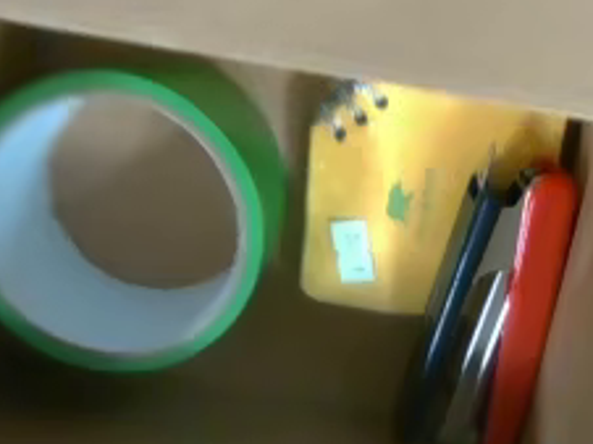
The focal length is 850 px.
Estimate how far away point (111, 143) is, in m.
0.284
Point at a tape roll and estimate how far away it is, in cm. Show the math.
Pixel: (108, 324)
Endpoints: (122, 72), (122, 369)
Size in pixels = 369 − 72 = 297 px
Physical size ≈ 8.9 cm
Depth = focal length × physical size / size in pixels = 850 × 8.9 / 297 = 25.5 cm
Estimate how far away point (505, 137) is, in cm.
26.7
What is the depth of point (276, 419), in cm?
29.5
